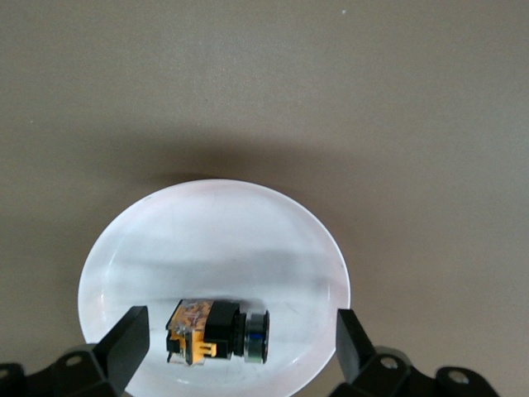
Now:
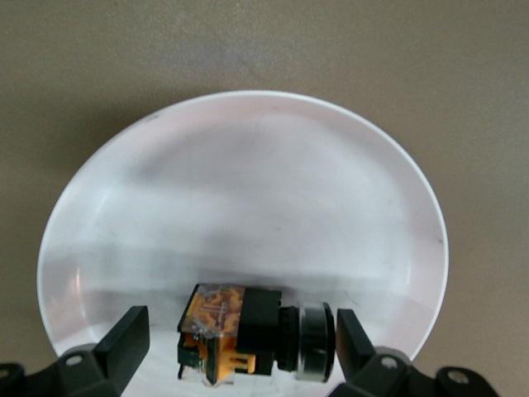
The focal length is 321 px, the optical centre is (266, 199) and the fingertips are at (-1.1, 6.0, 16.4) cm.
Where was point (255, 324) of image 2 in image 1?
[216, 324]
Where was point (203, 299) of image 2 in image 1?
[184, 309]
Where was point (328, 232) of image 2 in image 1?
[270, 262]
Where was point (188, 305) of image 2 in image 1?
[174, 313]
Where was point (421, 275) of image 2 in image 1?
[335, 289]
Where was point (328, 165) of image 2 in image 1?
[265, 219]
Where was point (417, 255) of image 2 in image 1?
[330, 276]
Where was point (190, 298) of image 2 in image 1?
[175, 308]
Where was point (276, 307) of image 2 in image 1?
[232, 313]
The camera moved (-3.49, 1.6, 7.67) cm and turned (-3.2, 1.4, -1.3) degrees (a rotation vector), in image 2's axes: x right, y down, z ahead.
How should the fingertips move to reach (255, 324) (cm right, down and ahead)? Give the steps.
Same point in image 1: (216, 324)
Lens distortion: small
With the camera's turn undone = (216, 324) rotated by (3.2, -1.4, 1.3) degrees = (206, 303)
Shift in x = 206 - 255 = -49 px
Pixels from centre = 206 - 266 = -60 px
Depth = (focal length * move right - pixels from centre * move ahead) / shift = (321 * (-3.49) - (-60) * 7.67) / (-49) = (-1120.29 - (-460.2)) / (-49) = -660.09 / (-49) = 13.5 cm
Right of the camera = (x - centre x) * depth / focal length = (255 - 266) * 13.5 / 321 = -0.5 cm
Down from the camera = (y - centre y) * depth / focal length = (324 - 199) * 13.5 / 321 = 5.3 cm
From the fingertips = (right, down, depth) - fingertips = (-0.5, 5.3, 13.5) - (-1.1, 6.0, 16.4) = (0.6, -0.7, -2.9) cm
Between the fingers? maybe
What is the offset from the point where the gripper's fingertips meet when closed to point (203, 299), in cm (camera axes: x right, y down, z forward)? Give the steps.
Same point in image 1: (184, 309)
Lens distortion: small
With the camera's turn undone = (184, 309) rotated by (3.2, -1.4, 1.3) degrees = (175, 288)
Shift in x = 175 - 203 = -28 px
Pixels from centre = 175 - 266 = -91 px
Depth = (focal length * move right - pixels from centre * move ahead) / shift = (321 * (-3.49) - (-91) * 7.67) / (-28) = (-1120.29 - (-697.97)) / (-28) = -422.32 / (-28) = 15.1 cm
Right of the camera = (x - centre x) * depth / focal length = (203 - 266) * 15.1 / 321 = -3.0 cm
Down from the camera = (y - centre y) * depth / focal length = (299 - 199) * 15.1 / 321 = 4.7 cm
From the fingertips = (right, down, depth) - fingertips = (-3.0, 4.7, 15.1) - (-1.1, 6.0, 16.4) = (-1.9, -1.3, -1.3) cm
Between the fingers? maybe
